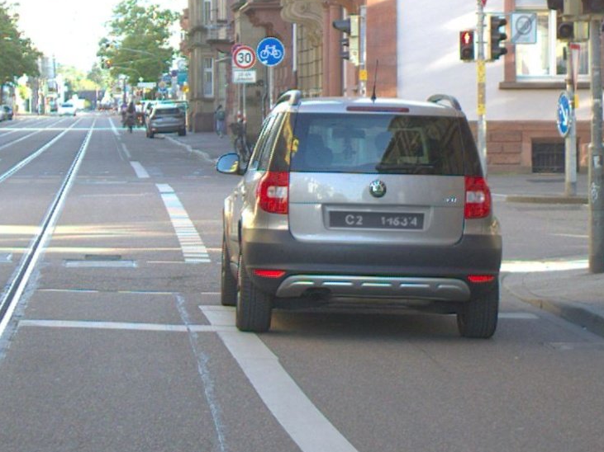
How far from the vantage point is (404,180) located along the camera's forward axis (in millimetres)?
18799

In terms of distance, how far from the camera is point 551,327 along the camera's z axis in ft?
71.3

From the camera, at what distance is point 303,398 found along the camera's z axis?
15.1m

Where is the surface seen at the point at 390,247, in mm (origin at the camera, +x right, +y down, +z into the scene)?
(585, 138, 18755)

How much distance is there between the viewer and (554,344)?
20088mm

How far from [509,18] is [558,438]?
39.5 meters

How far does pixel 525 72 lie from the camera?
58.4 metres

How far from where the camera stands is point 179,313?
2156cm

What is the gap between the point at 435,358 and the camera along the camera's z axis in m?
18.4

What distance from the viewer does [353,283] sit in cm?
1864

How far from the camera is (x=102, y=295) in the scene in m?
23.3

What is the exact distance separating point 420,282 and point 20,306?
4.45m

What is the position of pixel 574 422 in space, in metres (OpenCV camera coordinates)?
(1.38, 0.99, 14.50)

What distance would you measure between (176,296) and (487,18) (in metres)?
35.4

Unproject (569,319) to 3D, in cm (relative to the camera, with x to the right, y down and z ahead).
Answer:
(207, 72, 2202)

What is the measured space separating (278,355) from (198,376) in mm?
1566
